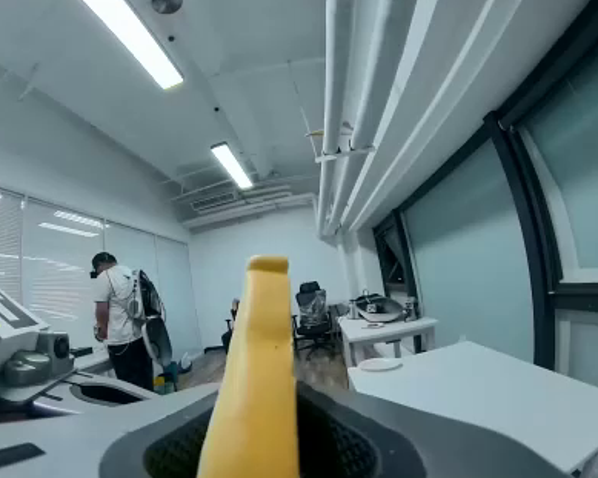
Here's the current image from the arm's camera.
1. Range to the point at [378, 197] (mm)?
approximately 2309 millimetres
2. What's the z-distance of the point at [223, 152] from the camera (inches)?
approximately 105.0 inches
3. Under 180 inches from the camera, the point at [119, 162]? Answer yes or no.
yes
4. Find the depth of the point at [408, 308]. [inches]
approximately 61.6 inches
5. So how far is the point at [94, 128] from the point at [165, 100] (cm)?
approximately 124.5 centimetres
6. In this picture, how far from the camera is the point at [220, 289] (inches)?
approximately 179.0 inches
